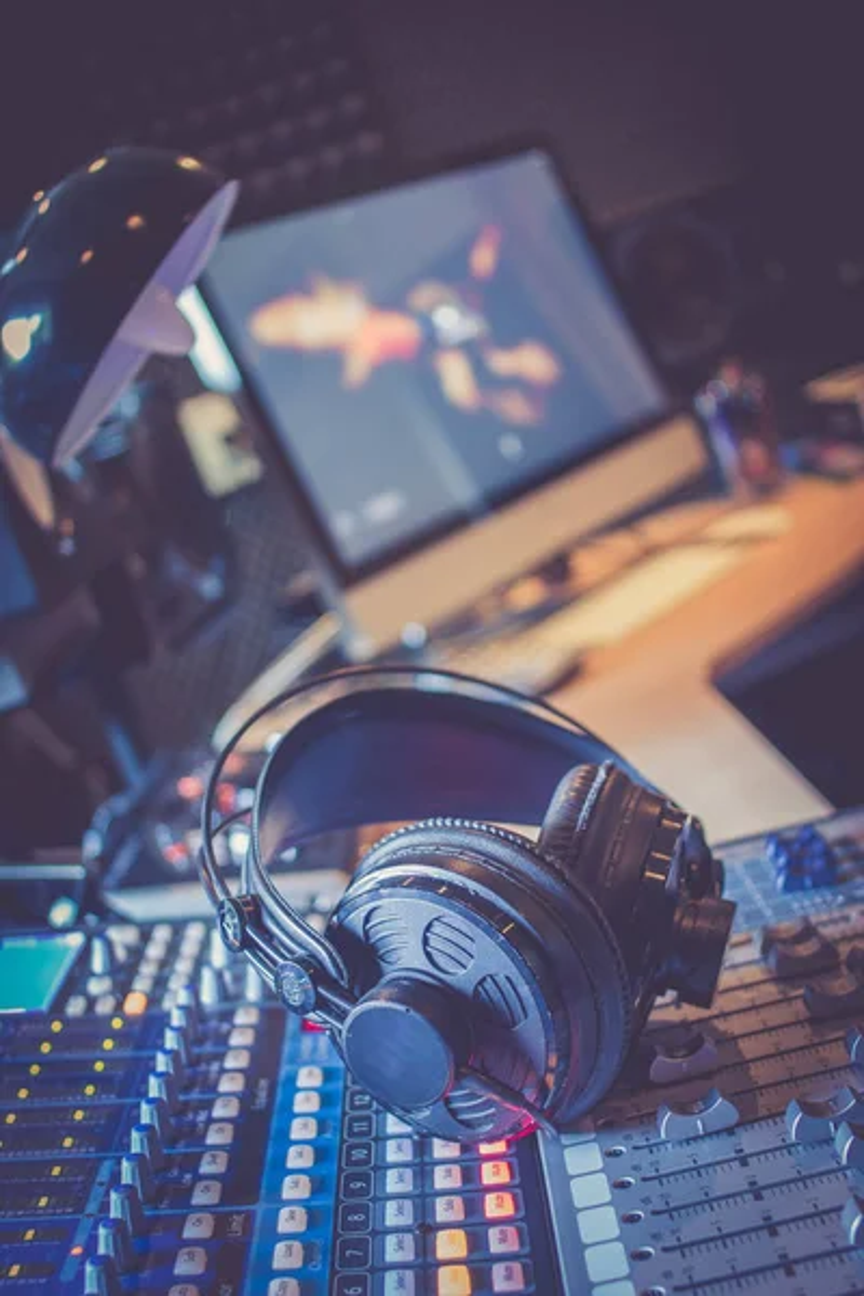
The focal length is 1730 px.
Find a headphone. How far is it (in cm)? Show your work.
Location: (469, 895)
Edges: (245, 726), (638, 1029)
Size in pixels = √((638 − 245)² + (1029 − 726)²) = 496 px
Real size ≈ 14.8 cm
Distance = focal length × real size ÷ size in pixels = 1730 × 14.8 ÷ 496 = 51.6 cm
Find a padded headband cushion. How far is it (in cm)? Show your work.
Location: (413, 763)
Edges: (262, 785), (599, 741)
Size in pixels = √((599 − 262)² + (785 − 741)²) = 340 px
Real size ≈ 12.5 cm
Distance = focal length × real size ÷ size in pixels = 1730 × 12.5 ÷ 340 = 63.6 cm
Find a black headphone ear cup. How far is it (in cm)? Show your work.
Location: (517, 919)
Edges: (381, 843), (614, 1076)
Size in pixels = √((614 − 381)² + (1076 − 843)²) = 330 px
Real size ≈ 9.5 cm
Distance = focal length × real size ÷ size in pixels = 1730 × 9.5 ÷ 330 = 49.8 cm
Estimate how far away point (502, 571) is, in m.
0.945
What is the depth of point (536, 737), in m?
0.631
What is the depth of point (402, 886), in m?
0.500
